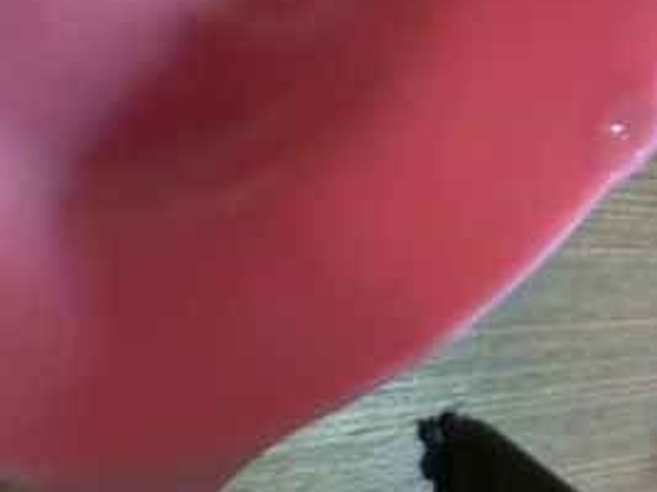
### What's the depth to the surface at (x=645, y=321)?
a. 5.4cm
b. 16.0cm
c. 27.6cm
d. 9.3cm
b

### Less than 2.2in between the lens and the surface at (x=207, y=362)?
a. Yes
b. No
b

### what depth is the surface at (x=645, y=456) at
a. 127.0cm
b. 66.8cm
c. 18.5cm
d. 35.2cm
c

